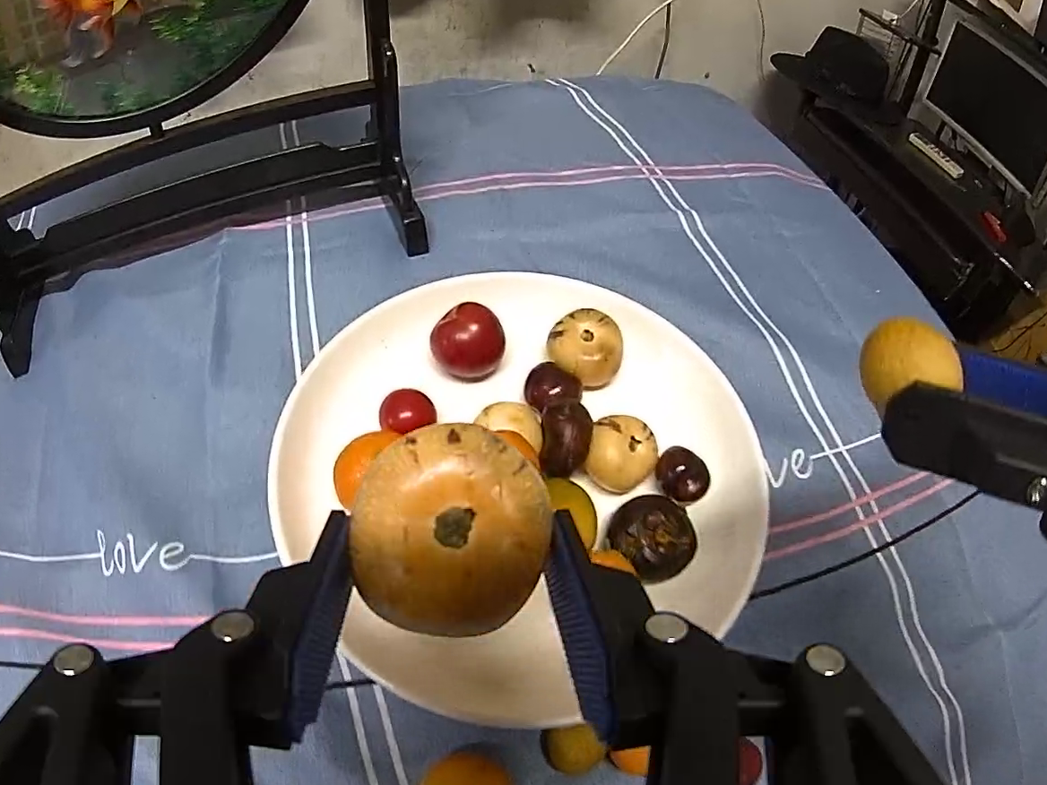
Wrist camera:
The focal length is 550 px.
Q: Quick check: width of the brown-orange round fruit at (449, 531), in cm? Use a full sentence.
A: The physical width of the brown-orange round fruit at (449, 531) comes out to 4.1 centimeters.
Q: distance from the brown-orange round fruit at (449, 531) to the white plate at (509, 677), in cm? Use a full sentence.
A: The distance of the brown-orange round fruit at (449, 531) from the white plate at (509, 677) is about 15.7 centimeters.
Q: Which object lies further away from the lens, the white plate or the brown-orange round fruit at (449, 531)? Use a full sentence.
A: Out of the white plate and the brown-orange round fruit at (449, 531), the one further from the camera is the white plate.
